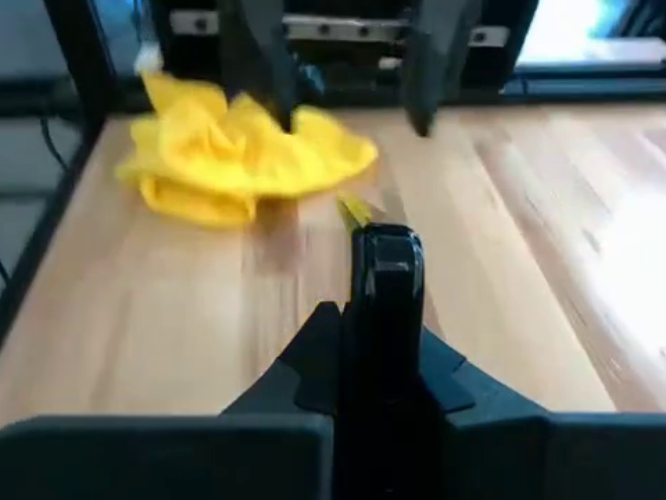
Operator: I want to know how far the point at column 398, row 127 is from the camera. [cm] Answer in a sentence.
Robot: Its depth is about 48.8 cm.
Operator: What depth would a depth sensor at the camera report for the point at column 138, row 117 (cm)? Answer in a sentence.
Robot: The depth is 48.5 cm.
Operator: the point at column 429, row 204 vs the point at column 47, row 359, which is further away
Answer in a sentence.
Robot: The point at column 429, row 204 is the farther one.
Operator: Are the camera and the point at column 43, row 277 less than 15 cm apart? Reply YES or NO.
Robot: NO.
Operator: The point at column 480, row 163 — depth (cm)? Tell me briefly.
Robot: About 44.8 cm.
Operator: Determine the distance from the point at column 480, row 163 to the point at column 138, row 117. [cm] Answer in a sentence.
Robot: The distance is about 36.3 cm.
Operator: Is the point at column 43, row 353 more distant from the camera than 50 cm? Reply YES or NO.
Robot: NO.
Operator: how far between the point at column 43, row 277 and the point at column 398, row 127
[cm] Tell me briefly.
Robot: Roughly 36.0 cm.
